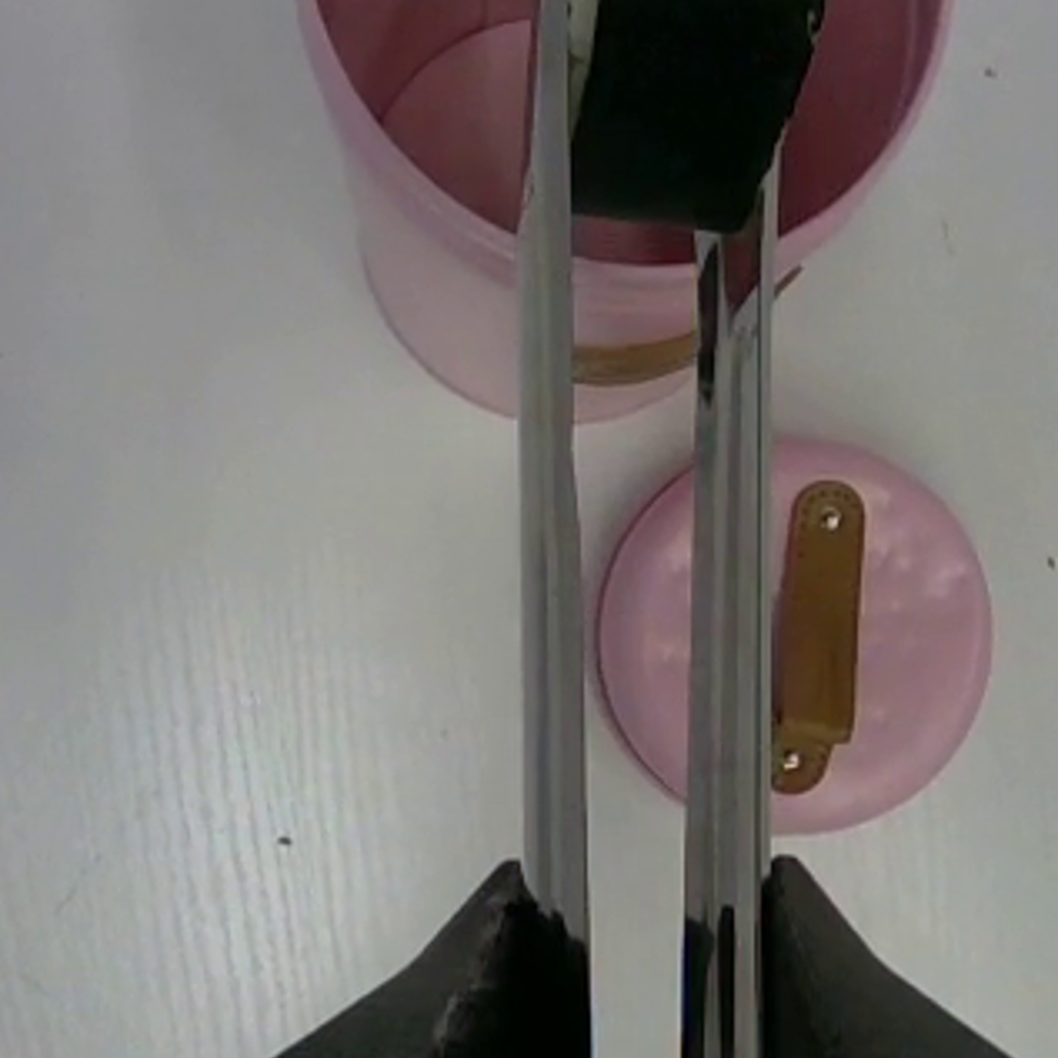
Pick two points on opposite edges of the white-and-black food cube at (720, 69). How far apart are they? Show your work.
True size ≈ 2.3 cm
Opposite edges: (587, 55), (803, 79)
Size in the image = √((803 − 587)² + (79 − 55)²) = 217 px
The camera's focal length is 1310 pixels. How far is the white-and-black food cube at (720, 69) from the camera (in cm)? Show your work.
Depth = focal length × true size ÷ size in the image = 1310 × 2.3 ÷ 217 = 13.9 cm
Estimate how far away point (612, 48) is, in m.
0.136
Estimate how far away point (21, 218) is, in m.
0.332
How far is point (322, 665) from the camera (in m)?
0.351
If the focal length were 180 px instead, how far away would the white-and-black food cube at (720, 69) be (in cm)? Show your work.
Depth = focal length × true size ÷ size in the image = 180 × 2.3 ÷ 217 = 1.9 cm
